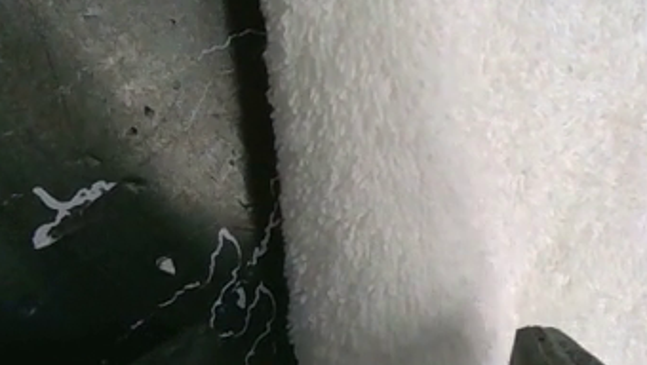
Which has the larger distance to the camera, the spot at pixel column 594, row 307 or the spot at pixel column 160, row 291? the spot at pixel column 594, row 307
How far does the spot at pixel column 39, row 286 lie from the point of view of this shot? 142mm
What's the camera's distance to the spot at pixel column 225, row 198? 153mm
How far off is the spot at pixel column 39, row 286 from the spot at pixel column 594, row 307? 113mm
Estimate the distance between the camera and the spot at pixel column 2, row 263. 139mm
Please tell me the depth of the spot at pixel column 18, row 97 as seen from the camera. 137mm
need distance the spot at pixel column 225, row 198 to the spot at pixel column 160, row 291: 20mm
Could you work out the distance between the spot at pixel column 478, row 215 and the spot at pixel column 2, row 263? 84mm
